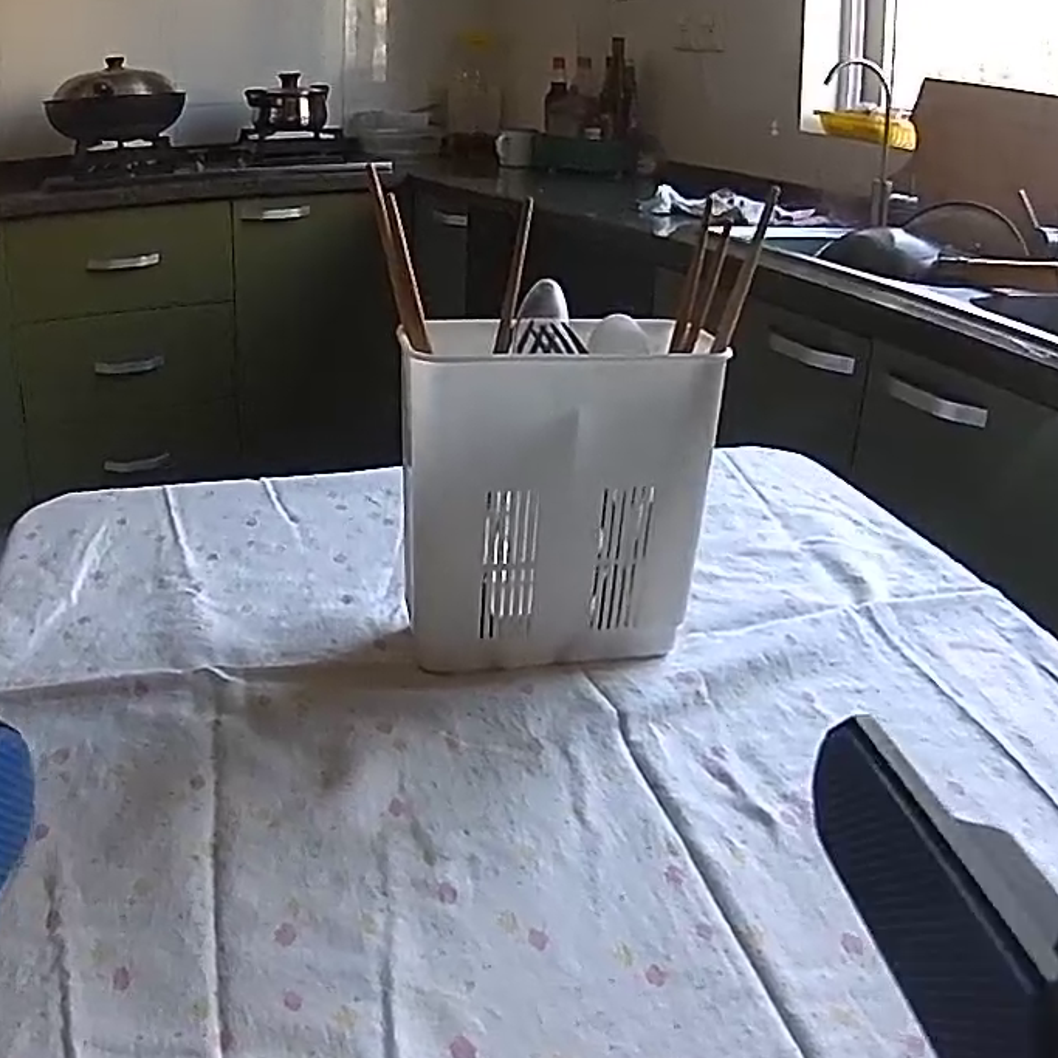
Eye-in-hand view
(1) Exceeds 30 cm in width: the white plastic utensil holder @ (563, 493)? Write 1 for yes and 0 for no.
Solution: 0
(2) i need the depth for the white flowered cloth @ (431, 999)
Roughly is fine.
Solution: The camera is 27 cm from the white flowered cloth @ (431, 999).
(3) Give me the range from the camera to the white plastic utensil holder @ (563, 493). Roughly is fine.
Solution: Approximately 42 cm.
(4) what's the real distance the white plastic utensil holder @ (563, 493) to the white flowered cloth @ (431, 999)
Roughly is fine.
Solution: About 22 cm apart.
